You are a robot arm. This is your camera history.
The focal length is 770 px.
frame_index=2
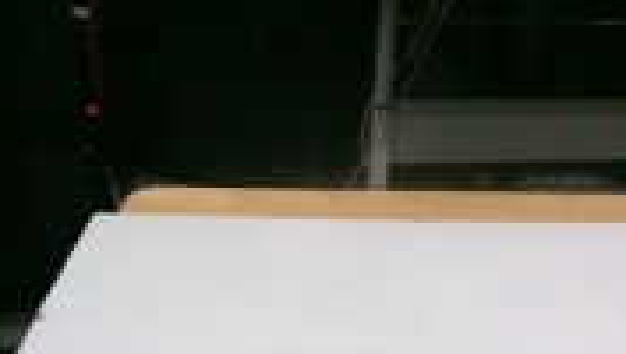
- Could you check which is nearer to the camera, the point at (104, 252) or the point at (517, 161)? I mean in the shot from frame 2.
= point at (104, 252)
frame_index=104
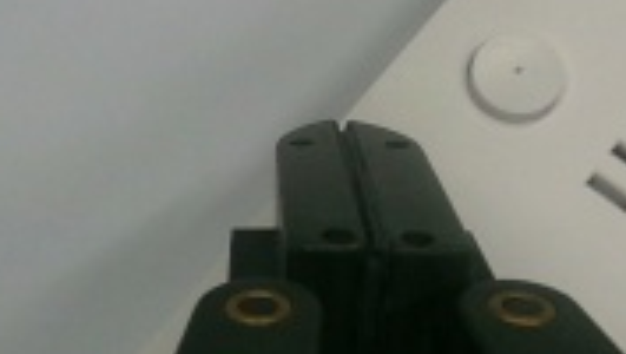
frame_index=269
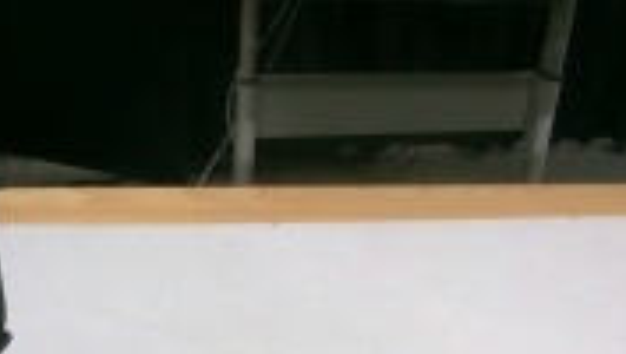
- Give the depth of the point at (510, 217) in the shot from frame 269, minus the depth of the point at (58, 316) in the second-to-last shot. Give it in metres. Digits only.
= 0.41
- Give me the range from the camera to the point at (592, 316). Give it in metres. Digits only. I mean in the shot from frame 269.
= 0.42
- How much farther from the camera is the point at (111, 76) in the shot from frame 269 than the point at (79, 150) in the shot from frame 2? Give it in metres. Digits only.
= 0.54
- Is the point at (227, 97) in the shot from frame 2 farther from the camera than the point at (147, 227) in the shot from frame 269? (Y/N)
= Y
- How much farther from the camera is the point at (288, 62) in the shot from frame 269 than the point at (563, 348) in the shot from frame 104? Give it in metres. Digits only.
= 2.29
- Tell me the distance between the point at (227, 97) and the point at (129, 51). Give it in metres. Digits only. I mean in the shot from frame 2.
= 0.30
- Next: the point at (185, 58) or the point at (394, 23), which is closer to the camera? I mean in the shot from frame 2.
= point at (394, 23)
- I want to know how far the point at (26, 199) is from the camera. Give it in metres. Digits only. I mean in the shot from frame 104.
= 0.16
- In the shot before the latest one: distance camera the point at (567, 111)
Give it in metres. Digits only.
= 0.13
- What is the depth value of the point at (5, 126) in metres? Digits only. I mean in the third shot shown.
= 2.09
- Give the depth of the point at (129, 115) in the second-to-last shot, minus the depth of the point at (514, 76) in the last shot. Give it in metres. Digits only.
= -1.89
